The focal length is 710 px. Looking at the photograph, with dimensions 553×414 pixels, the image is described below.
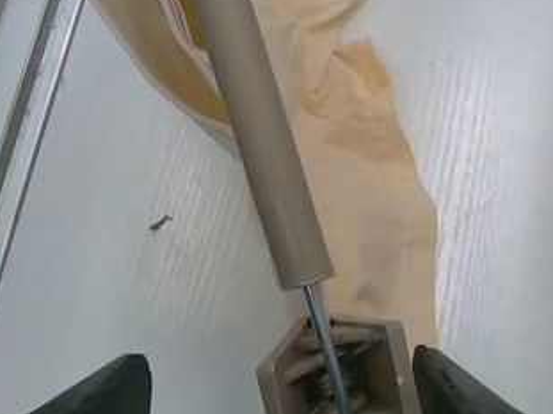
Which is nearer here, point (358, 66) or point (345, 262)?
point (345, 262)

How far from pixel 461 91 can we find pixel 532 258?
0.091 m

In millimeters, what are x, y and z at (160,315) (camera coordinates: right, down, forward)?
(-55, 52, 337)

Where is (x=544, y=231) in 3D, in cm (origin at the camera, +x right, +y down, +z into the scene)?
(12.9, 1.2, 33.3)

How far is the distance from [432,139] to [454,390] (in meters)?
0.252

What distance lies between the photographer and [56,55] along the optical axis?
38.1 cm

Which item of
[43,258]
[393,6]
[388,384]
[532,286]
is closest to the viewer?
[388,384]

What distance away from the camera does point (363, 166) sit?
350 mm

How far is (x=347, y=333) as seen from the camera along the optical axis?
0.446ft

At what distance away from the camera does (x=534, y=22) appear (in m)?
0.365

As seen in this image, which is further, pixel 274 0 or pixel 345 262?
pixel 274 0

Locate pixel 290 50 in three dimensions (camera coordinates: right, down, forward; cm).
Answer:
(0.8, -7.9, 36.9)

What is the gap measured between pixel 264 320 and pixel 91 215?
101 millimetres

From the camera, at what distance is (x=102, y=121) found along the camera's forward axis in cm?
36.8

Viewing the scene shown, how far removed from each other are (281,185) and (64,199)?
10.20 inches

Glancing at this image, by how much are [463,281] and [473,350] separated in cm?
3.3

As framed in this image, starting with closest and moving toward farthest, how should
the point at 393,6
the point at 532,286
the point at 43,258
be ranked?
the point at 532,286 < the point at 43,258 < the point at 393,6

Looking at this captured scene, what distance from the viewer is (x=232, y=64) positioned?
12.2 centimetres

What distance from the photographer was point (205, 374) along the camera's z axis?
32.7 cm

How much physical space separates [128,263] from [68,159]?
6.4 cm

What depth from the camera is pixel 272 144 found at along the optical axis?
0.122 metres

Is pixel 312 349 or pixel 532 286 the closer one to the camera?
pixel 312 349

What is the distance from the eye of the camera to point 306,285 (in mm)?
123
